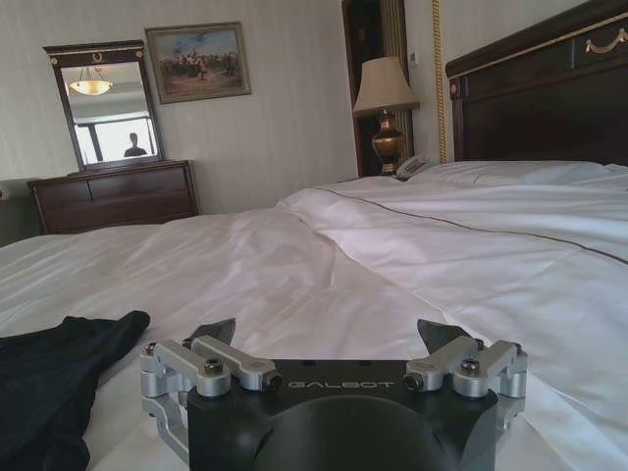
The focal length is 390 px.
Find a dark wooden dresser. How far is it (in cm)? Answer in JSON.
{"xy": [149, 193], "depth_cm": 301.4}
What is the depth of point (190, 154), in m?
3.50
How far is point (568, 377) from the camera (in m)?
0.30
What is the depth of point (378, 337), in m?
0.46
